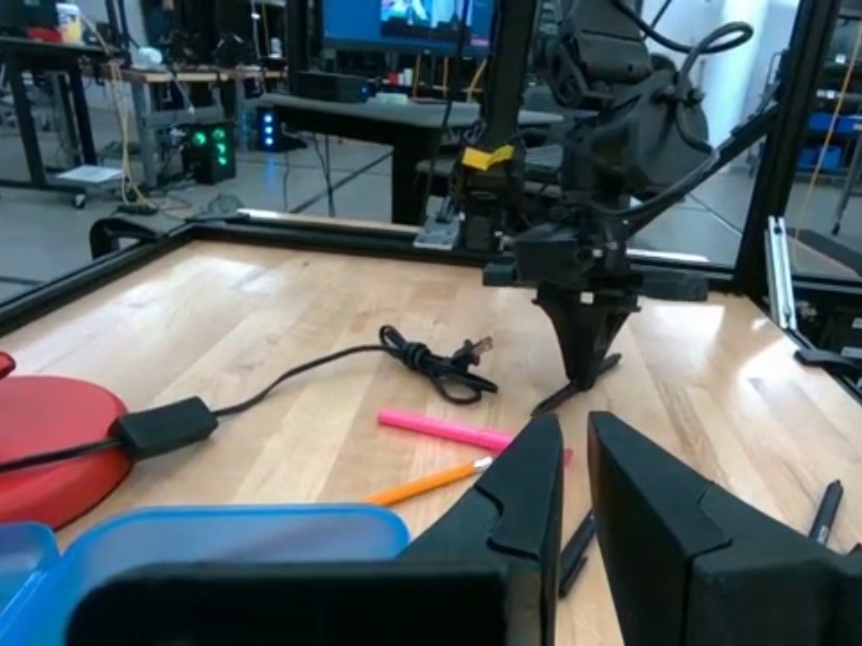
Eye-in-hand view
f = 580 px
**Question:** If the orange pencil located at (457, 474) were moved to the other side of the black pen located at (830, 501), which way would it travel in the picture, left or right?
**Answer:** right

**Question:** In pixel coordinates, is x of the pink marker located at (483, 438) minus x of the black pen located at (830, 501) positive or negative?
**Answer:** negative

